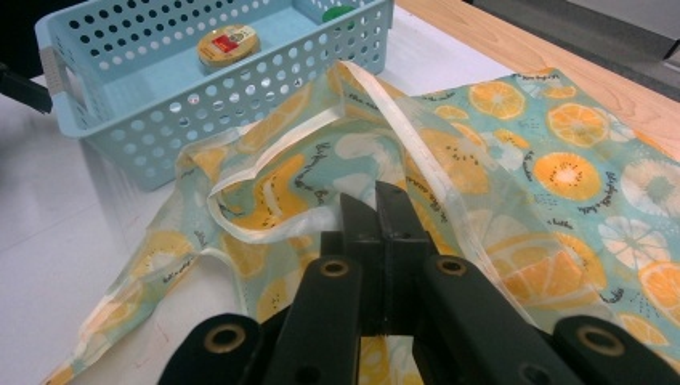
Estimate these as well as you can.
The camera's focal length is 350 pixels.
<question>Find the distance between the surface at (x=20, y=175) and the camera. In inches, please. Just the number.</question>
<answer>13.2</answer>
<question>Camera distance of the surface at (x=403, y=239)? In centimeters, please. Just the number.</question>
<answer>7.9</answer>
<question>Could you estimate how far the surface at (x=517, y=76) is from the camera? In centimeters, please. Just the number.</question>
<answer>35.1</answer>
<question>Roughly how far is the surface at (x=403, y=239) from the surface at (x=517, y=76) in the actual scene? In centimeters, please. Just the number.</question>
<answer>34.3</answer>
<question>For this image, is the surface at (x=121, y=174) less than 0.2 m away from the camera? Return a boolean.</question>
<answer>false</answer>
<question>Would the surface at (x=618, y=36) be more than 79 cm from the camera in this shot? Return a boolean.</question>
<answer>true</answer>
